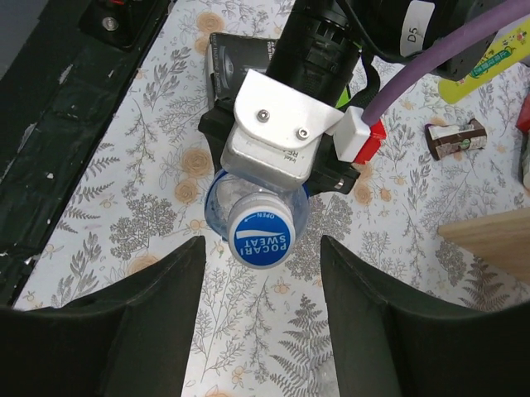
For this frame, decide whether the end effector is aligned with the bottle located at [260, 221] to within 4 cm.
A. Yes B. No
A.
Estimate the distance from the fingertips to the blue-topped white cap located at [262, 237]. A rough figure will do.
1 cm
